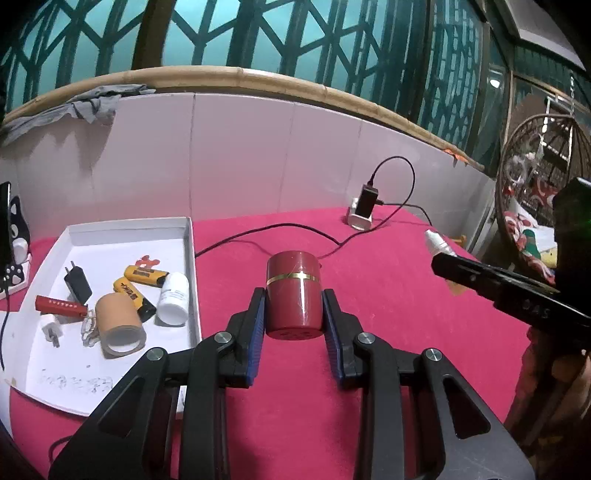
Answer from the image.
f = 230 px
Pixel x=403, y=230 closer than 40 centimeters to the lens?
=> No
Camera distance of pixel x=310, y=247? Tell me briefly.
=> Roughly 42.1 centimeters from the viewpoint.
Is it pixel x=364, y=266 or pixel x=286, y=393 that's farther from the camera? Tell me briefly.
=> It's pixel x=364, y=266.
Give the 3D distance separating pixel x=310, y=247 and pixel x=361, y=128. Tell me briefly.
=> approx 33.7 centimeters
Please report the distance between the lens and pixel x=361, y=128. Tell me briefly.
=> Roughly 50.3 centimeters.
Which one is farther, camera-wise: pixel x=353, y=376 or pixel x=355, y=206? Tell me briefly.
=> That's pixel x=355, y=206.
I'd like to know the distance between pixel x=353, y=376 and pixel x=364, y=266. Tell me briefly.
=> About 35.3 centimeters, straight-line.
What is the Euclidean distance between pixel x=403, y=230 and pixel x=355, y=206? Tell me briefly.
=> Just about 15.0 centimeters.
